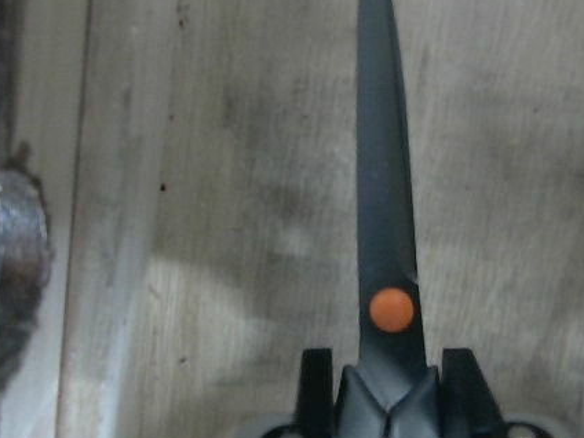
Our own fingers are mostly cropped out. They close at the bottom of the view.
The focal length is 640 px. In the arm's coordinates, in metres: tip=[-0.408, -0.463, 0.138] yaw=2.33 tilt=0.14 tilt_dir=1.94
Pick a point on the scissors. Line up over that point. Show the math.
Scissors: pixel (386, 219)
Spot straight below the gripper: (386, 434)
Offset right in the picture: about -0.001 m
Offset up in the picture: about 0.055 m
Picture right, in the arm's axes = (cos(yaw), sin(yaw)) = (cos(2.33), sin(2.33)) = (-0.688, 0.725)
Picture up, in the arm's axes = (-sin(yaw), cos(yaw)) = (-0.725, -0.688)
Move = offset right * picture right + offset up * picture up = -0.001 * (-0.688, 0.725) + 0.055 * (-0.725, -0.688) = (-0.039, -0.039) m
New position = tip + move = (-0.408, -0.463) + (-0.039, -0.039) = (-0.447, -0.502) m
Distance to move = sqrt((-0.039)^2 + (-0.039)^2) = 0.055 m
Already lined up (within 0.02 m)? 0.055 >= 0.02, so no
